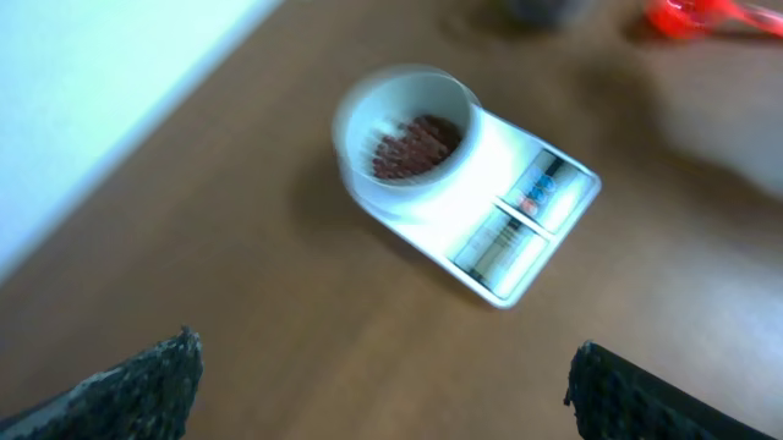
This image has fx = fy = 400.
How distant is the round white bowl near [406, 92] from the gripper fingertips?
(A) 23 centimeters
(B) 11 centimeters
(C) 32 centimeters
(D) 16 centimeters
C

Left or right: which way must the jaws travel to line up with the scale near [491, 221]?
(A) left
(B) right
B

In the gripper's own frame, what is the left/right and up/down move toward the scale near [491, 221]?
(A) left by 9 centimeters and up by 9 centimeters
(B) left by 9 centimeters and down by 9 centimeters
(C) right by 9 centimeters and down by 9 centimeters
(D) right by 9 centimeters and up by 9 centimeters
C

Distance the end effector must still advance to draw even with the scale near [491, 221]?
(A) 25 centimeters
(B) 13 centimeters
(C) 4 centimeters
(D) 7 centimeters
A

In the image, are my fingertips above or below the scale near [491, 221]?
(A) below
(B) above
A

